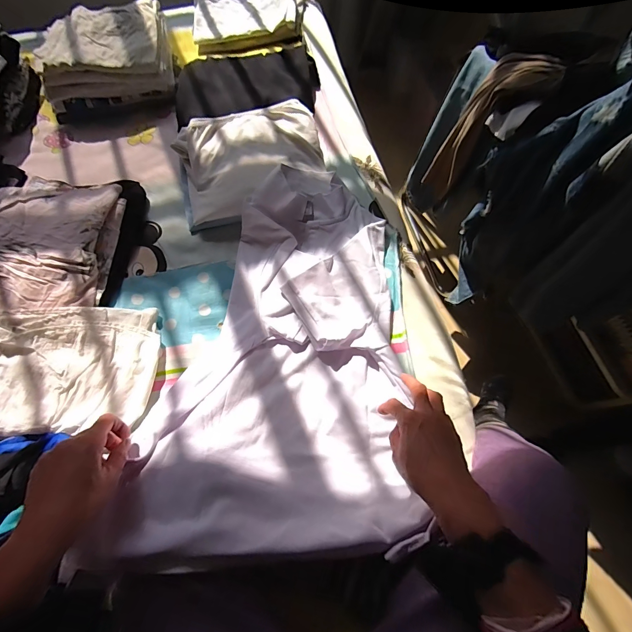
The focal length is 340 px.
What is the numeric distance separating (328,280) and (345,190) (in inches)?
8.02

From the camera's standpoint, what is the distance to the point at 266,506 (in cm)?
41.8

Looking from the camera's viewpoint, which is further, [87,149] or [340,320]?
[87,149]

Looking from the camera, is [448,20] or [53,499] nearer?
[53,499]

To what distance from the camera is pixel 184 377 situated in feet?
1.646

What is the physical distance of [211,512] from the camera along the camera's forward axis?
1.276 ft

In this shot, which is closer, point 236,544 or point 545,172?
point 236,544

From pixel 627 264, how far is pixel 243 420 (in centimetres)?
84.2

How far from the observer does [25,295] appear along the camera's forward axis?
1.816 feet

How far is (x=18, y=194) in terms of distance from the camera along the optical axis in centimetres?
64.6

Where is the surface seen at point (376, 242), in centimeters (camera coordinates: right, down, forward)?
(11.4, -14.1, 64.5)

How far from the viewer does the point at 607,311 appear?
0.836m

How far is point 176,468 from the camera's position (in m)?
0.401

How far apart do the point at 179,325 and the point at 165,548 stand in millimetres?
351

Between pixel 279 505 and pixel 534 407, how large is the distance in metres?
0.931

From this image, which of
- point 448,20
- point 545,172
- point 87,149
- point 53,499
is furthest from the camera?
point 448,20

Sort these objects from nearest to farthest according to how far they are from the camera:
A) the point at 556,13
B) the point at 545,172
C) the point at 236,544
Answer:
the point at 236,544 → the point at 545,172 → the point at 556,13

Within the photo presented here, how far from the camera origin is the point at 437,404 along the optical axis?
0.437m

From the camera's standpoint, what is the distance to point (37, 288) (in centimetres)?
55.7

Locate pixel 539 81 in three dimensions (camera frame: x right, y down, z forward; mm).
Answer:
(461, -486, 711)

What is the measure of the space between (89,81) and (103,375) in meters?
0.718

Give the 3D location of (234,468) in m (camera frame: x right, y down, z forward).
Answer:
(-0.105, 0.195, 0.429)

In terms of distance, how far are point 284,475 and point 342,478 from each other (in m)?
0.089
